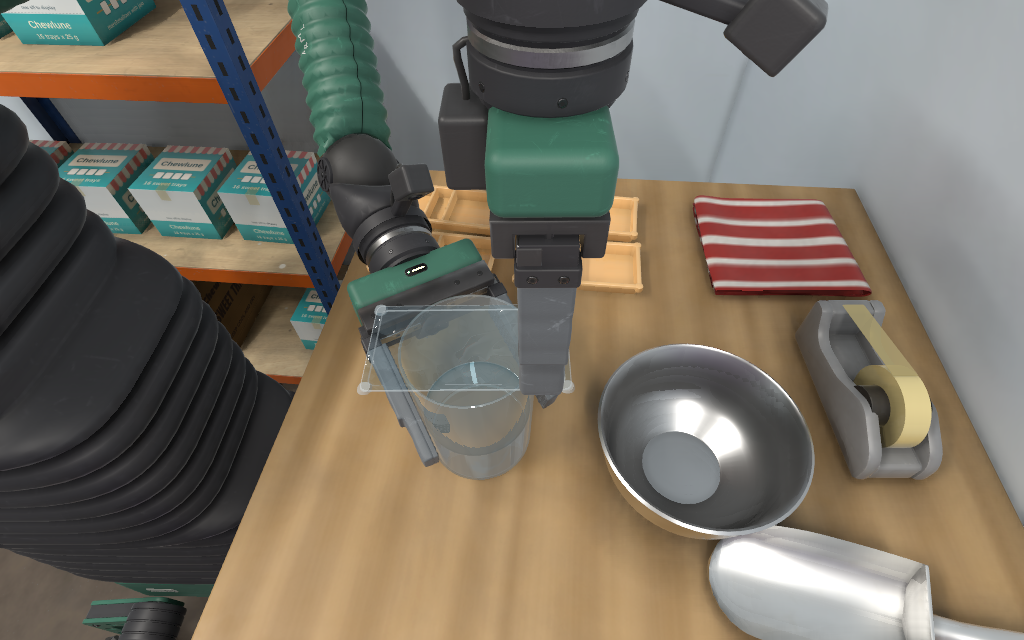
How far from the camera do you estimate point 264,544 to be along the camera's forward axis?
401 millimetres

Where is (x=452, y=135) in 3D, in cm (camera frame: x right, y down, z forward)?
(-2.4, -7.6, 21.3)

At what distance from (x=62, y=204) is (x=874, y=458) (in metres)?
0.80

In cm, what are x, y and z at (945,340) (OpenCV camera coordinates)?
(41.3, 2.0, 49.3)

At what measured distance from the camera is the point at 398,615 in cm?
36.9

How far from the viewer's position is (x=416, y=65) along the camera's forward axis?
3.888 feet

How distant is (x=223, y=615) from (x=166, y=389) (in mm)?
302

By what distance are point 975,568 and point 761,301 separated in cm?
27.1

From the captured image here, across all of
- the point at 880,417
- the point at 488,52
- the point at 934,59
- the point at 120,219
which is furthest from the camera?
the point at 120,219

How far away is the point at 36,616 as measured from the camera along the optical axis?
46.28 inches

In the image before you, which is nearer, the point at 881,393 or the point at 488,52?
the point at 488,52

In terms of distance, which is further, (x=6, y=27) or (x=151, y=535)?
(x=6, y=27)

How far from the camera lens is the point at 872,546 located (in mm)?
390

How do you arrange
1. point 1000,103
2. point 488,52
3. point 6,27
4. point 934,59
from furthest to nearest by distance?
1. point 6,27
2. point 934,59
3. point 1000,103
4. point 488,52

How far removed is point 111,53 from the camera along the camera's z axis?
32.83 inches

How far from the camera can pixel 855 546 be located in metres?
0.36

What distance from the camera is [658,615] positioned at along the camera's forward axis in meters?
0.36

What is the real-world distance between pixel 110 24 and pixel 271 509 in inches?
35.86

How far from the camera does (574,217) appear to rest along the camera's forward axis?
199mm

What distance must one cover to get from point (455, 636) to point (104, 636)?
1264 mm

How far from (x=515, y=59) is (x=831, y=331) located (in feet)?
1.44

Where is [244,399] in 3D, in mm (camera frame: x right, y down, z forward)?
(-383, 114, 741)

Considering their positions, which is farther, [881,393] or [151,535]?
[151,535]
